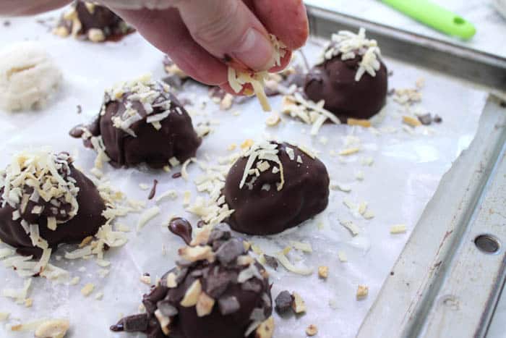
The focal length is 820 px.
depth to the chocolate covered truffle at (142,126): 28cm
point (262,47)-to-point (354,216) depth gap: 4cm
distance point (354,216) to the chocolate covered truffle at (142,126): 8cm
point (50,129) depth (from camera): 30cm
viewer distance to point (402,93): 31cm
